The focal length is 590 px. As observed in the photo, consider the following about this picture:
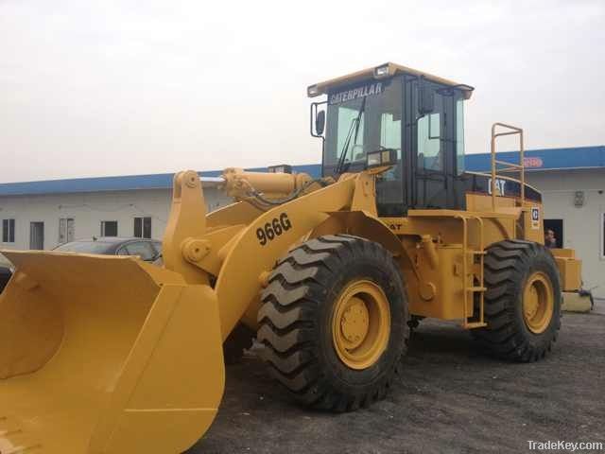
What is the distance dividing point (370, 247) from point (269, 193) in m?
1.43

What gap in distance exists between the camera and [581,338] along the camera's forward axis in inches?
331

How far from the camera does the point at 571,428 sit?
4.36 metres

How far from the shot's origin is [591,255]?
48.1 ft

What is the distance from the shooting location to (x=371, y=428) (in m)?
4.24

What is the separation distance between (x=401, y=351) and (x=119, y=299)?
231 centimetres

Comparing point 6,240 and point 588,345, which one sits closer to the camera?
point 588,345

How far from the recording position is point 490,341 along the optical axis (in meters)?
6.41

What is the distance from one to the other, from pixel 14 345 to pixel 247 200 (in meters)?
2.20

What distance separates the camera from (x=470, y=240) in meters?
6.48

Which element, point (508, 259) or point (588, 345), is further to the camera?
point (588, 345)

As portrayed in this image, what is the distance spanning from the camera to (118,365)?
427cm

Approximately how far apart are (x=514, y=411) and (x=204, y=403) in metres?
2.61

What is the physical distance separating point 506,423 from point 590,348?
149 inches

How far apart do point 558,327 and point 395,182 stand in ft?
9.08

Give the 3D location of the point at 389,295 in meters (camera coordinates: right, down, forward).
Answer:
(0.73, 0.57, 4.95)

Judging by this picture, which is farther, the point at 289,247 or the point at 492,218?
the point at 492,218

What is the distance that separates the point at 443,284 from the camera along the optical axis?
5.92 metres

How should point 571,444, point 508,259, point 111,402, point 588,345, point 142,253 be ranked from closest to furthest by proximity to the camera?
point 111,402 < point 571,444 < point 508,259 < point 588,345 < point 142,253

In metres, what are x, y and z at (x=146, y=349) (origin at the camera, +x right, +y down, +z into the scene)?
(-0.88, 0.69, 3.33)

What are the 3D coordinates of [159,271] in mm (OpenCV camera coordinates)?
(-938, 294, 3873)

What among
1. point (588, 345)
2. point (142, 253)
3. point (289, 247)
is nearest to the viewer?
point (289, 247)

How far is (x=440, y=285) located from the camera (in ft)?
19.4
